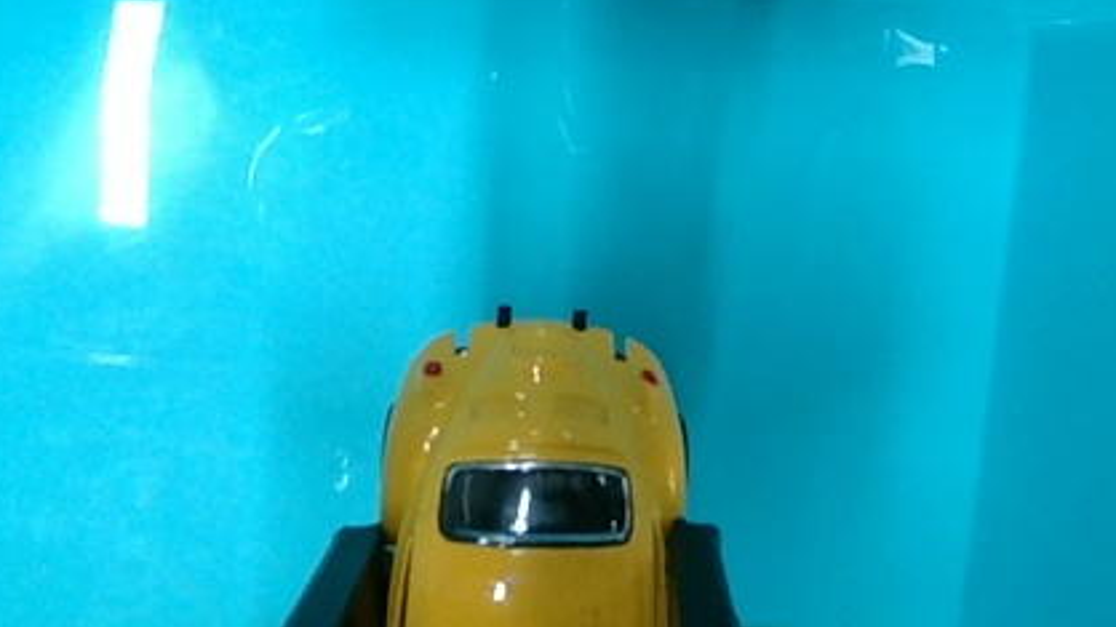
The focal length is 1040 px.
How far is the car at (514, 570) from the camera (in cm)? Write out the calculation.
Physical span ~ 3.8 cm
Edges: (392, 567), (669, 574)
Apparent span = sqrt((669 - 392)**2 + (574 - 567)**2) = 277 px
Distance from the camera = focal length * physical span / apparent span = 1040 * 3.8 / 277 = 14.3 cm
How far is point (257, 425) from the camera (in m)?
0.226
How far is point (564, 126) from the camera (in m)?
0.227
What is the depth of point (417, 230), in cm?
22.5
